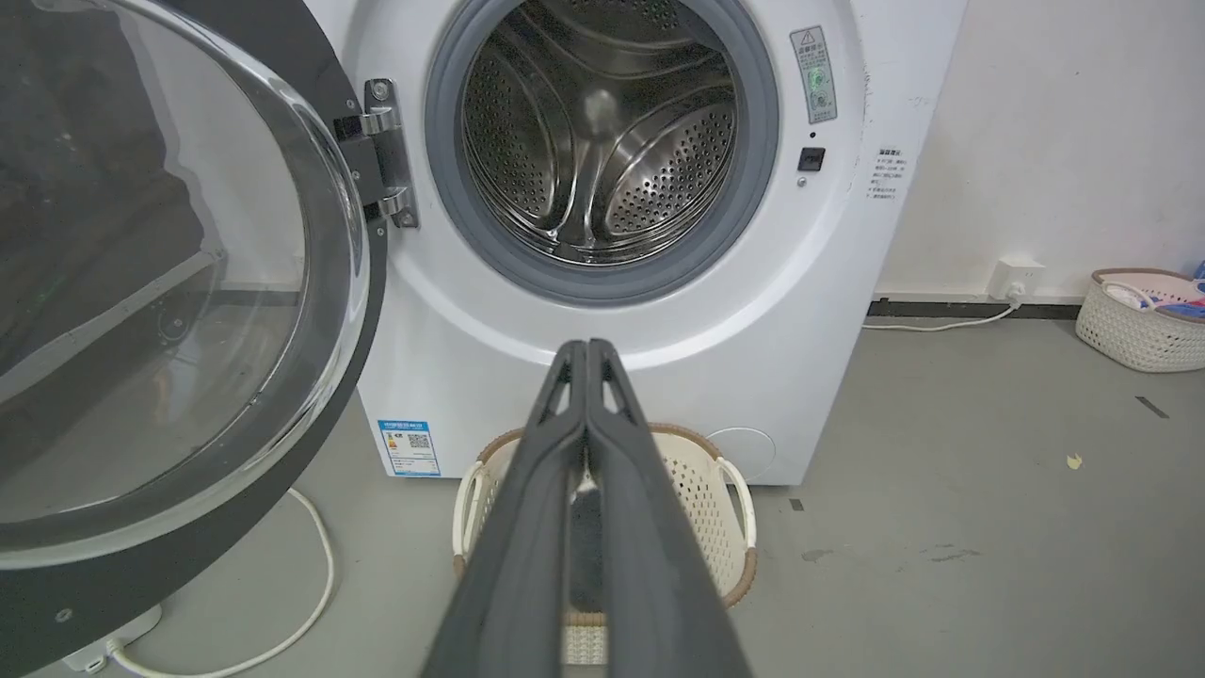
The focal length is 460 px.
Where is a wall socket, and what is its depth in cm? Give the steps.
Pixel: (1019, 271)
Edge pixels: (1007, 300), (1024, 256)
Span in pixels = sqrt((1024 - 1007)**2 + (300 - 256)**2) = 47 px
True span ~ 10.6 cm
Distance from the camera = focal length * true span / span in pixels = 460 * 10.6 / 47 = 103.7 cm
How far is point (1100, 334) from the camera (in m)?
0.975
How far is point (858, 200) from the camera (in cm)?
43.6
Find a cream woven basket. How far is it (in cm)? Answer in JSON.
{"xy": [697, 467], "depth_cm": 57.1}
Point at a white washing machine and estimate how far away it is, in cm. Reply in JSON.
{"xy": [666, 144], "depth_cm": 73.3}
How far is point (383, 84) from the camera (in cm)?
41.0
